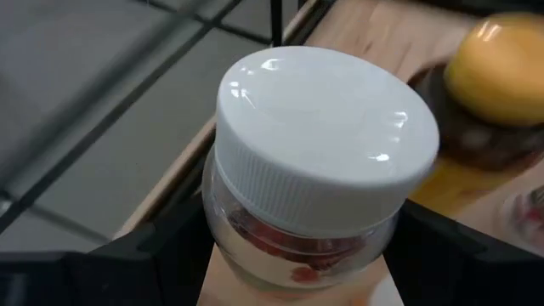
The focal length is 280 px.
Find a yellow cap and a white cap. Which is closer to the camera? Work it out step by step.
Yellow cap: pixel (494, 76), depth ≈ 11.0 cm
White cap: pixel (327, 134), depth ≈ 6.1 cm
Comparison: 6.1 < 11.0
Answer: white cap
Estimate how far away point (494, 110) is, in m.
0.114
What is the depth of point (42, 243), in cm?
112.0
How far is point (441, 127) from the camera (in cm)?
13.0
